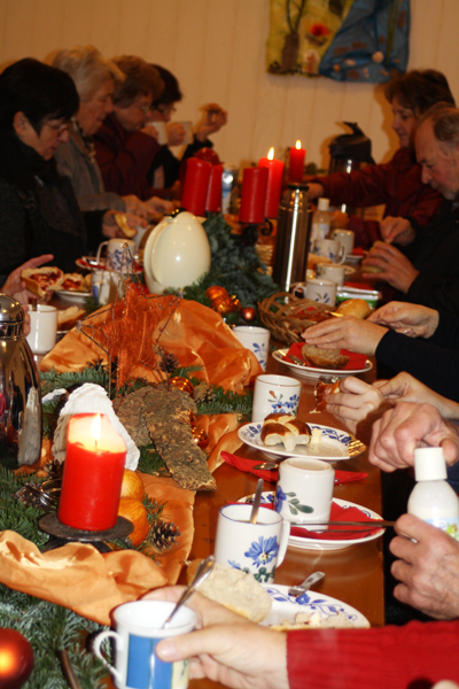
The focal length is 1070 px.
nearer the camera, the basket of bread at (x=302, y=314) or the patterned plate at (x=318, y=451) ... the patterned plate
the patterned plate at (x=318, y=451) long side ... 0.20 metres
the white dinner plate at (x=324, y=541) span ... 0.19 metres
distant one of the white dinner plate at (x=324, y=541), the metal thermos flask at (x=293, y=237) ... the metal thermos flask
